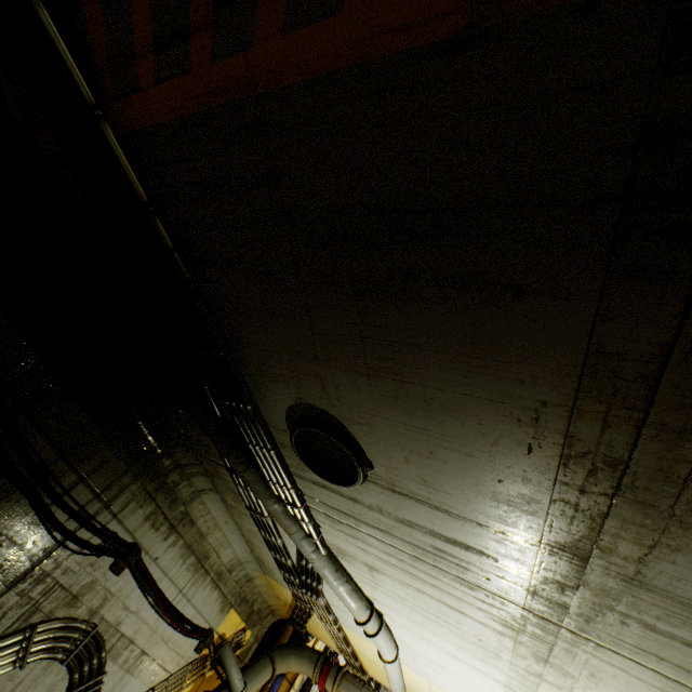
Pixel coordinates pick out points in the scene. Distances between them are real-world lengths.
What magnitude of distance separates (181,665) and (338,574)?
4304 mm

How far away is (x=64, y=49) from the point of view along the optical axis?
2.03m

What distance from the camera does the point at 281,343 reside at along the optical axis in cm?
272

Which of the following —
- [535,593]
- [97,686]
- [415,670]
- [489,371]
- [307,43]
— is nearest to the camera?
[307,43]

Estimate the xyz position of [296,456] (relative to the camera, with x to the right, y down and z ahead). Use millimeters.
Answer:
(-515, 1161, 3623)

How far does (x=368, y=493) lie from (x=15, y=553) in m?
4.06

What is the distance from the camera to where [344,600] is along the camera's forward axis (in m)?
4.53

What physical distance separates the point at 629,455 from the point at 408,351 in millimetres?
1236

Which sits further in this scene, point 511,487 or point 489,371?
point 511,487

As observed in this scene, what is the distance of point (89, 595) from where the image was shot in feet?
15.2

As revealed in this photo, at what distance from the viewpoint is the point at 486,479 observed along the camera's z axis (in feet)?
7.79

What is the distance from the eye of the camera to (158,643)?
18.7 ft

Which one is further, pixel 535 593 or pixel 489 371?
pixel 535 593

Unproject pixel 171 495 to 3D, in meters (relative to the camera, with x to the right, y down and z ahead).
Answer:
(-2.76, 2.37, 5.48)

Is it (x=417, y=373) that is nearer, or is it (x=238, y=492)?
(x=417, y=373)

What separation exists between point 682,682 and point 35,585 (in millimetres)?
6291

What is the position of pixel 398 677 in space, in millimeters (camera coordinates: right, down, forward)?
(825, 5212, 5441)

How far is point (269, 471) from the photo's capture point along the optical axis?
3852 millimetres

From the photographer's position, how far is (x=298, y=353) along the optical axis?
105 inches

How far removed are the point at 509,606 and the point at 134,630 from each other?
5561mm

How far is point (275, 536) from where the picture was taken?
16.7ft

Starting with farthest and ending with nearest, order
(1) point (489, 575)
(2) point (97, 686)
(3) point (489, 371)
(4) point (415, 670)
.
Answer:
(4) point (415, 670) → (2) point (97, 686) → (1) point (489, 575) → (3) point (489, 371)

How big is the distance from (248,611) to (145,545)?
3.75 metres
